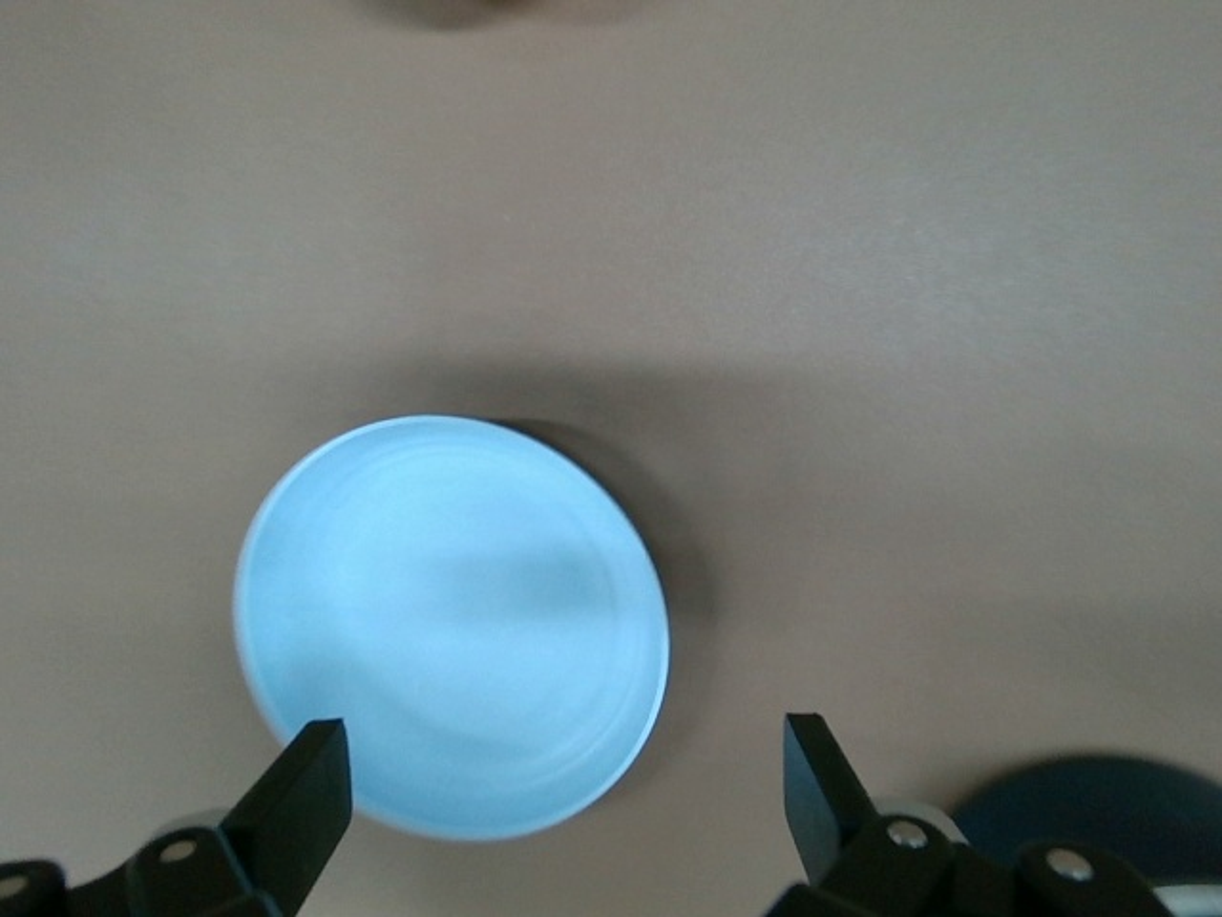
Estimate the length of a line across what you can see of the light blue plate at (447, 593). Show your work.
Real size ≈ 19.4 cm
Edges: (284, 476), (623, 773)
Size in the image = √((623 - 284)² + (773 - 476)²) = 451 px
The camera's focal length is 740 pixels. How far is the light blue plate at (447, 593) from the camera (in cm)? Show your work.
Depth = focal length · real size / size in the image = 740 · 19.4 / 451 = 31.8 cm
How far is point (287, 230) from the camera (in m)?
0.34
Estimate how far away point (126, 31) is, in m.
0.34
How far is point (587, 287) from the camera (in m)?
0.32
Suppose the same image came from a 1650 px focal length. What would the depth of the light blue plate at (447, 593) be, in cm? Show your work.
Depth = focal length · real size / size in the image = 1650 · 19.4 / 451 = 71.0 cm
